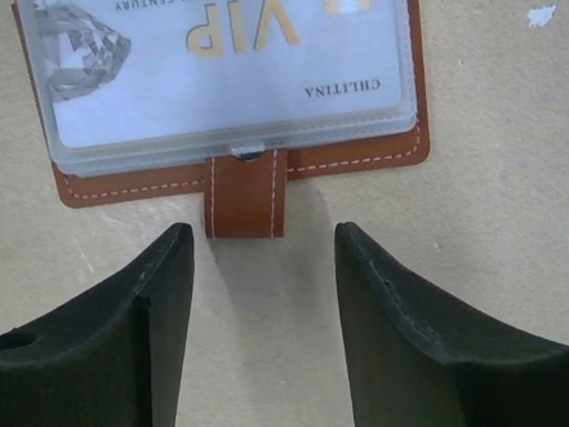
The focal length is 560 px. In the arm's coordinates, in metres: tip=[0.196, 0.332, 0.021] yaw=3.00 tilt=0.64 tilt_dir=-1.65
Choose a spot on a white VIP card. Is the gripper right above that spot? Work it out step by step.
White VIP card: at (222, 25)
Going straight down, the gripper lands at: (262, 233)
Error right in the picture ≈ -0.010 m
Error up in the picture ≈ 0.053 m
Picture right, in the arm's axes = (cos(yaw), sin(yaw)) = (cos(3.00), sin(3.00)) = (-0.990, 0.141)
Picture up, in the arm's axes = (-sin(yaw), cos(yaw)) = (-0.141, -0.990)
Move = error right × picture right + error up × picture up = -0.010 × (-0.990, 0.141) + 0.053 × (-0.141, -0.990) = (0.002, -0.054) m
New position = tip + move = (0.196, 0.332) + (0.002, -0.054) = (0.198, 0.278) m
Distance to move = √(0.002² + (-0.054)²) = 0.054 m
Lined up (within 0.02 m)? 0.054 ≥ 0.02, so no
